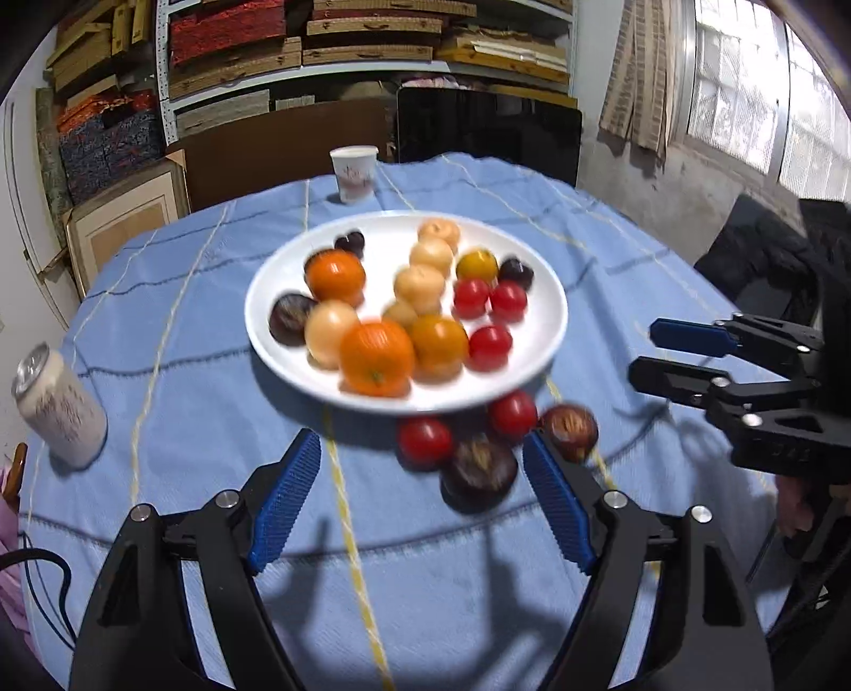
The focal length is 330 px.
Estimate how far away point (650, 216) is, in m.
1.20
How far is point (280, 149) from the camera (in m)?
1.00
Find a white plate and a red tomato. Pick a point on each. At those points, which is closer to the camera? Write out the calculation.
White plate: pixel (388, 231), depth ≈ 33.7 cm
Red tomato: pixel (492, 344), depth ≈ 20.7 cm
Comparison: 20.7 < 33.7
Closer: red tomato
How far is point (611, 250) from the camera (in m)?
0.38
